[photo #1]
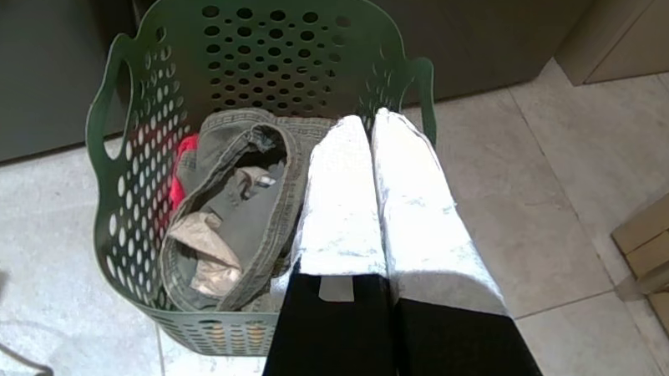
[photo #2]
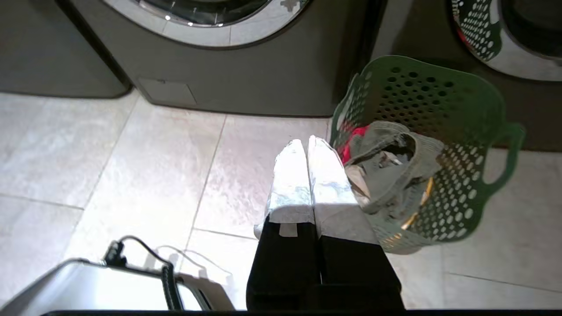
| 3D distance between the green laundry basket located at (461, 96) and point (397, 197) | 10.7 inches |
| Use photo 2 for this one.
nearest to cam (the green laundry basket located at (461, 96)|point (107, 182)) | the green laundry basket located at (461, 96) |
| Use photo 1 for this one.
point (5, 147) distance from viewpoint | 29.4 inches |
